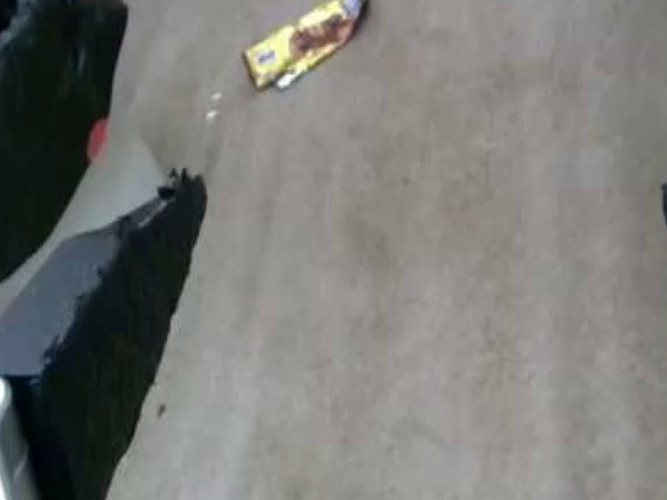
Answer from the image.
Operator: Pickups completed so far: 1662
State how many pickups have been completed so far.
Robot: 1662 pickups
Operator: Now find how far the wrapper at (308, 32) is from the surface at (275, 81). In centimetres, please.
Robot: 7.4
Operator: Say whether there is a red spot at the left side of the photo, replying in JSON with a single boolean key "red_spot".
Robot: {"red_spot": true}
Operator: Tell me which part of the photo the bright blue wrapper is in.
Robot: The wrapper is mostly yellow rather than blue, and it's at the top of the photo.
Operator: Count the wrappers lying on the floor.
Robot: There is one wrapper on the floor.
